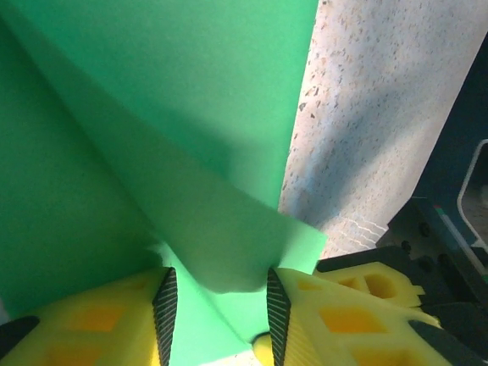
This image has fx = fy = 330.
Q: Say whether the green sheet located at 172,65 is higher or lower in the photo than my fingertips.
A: higher
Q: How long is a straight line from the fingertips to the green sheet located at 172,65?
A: 61 mm
